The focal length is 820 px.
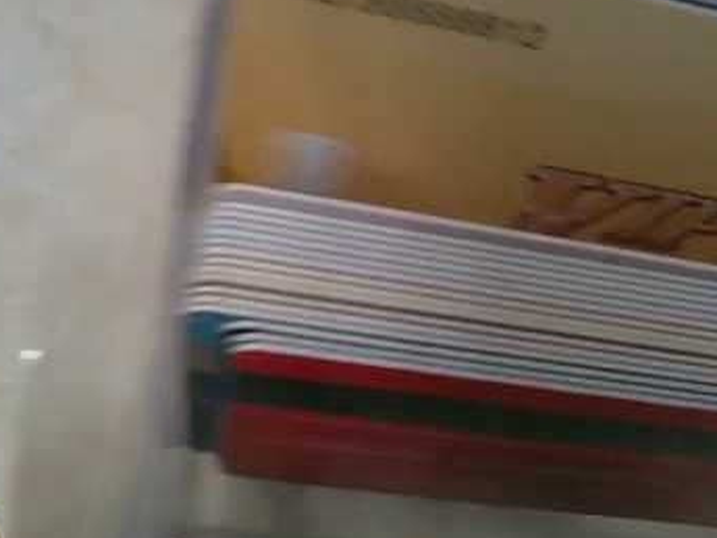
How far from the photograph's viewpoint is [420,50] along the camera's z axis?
8.6cm

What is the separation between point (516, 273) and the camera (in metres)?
0.082

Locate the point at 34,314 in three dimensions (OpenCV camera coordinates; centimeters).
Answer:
(-5.4, 0.8, 13.9)

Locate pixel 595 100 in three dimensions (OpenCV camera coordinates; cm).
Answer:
(2.6, -1.9, 8.9)

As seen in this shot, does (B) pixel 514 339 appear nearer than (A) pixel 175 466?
Yes

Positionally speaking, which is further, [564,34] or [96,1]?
[96,1]

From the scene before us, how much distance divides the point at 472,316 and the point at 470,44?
0.029 meters

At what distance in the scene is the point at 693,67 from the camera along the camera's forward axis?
8.4cm

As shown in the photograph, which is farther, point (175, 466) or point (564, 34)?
point (175, 466)

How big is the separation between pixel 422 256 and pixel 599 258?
0.019 m

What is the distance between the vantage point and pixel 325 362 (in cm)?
7.7

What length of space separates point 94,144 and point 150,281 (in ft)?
0.084

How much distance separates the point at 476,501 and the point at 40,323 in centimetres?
8.0

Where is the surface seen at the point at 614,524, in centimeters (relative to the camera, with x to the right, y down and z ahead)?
(4.7, 4.7, 14.9)

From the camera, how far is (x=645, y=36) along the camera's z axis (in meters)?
0.082

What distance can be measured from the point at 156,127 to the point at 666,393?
0.325ft

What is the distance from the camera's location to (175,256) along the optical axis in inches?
5.62

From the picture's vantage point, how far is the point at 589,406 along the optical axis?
82 millimetres

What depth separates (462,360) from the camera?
7.8cm

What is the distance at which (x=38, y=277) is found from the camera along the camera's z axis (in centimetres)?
14.0
